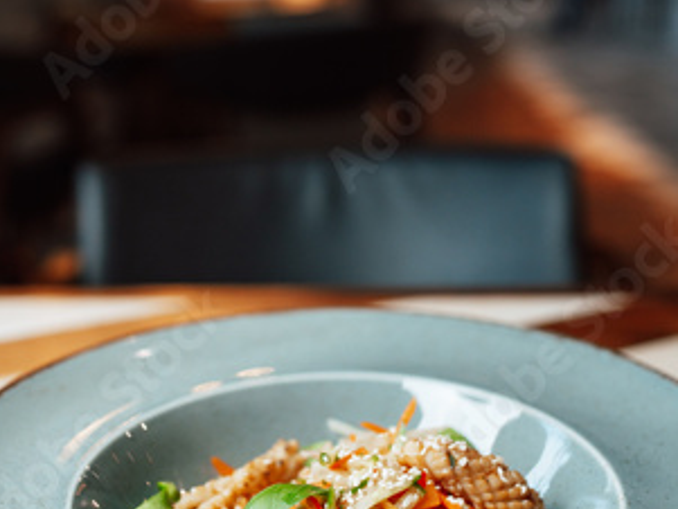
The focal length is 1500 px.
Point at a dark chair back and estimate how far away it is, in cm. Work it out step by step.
Location: (334, 219)
Edges: (82, 219), (573, 219)
Apparent size = 573 − 82 = 491 px
Real size ≈ 37.6 cm
Depth = focal length × real size ÷ apparent size = 1500 × 37.6 ÷ 491 = 114.9 cm
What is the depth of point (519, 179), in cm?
112.5
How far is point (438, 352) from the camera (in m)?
0.754
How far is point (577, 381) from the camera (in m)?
0.694
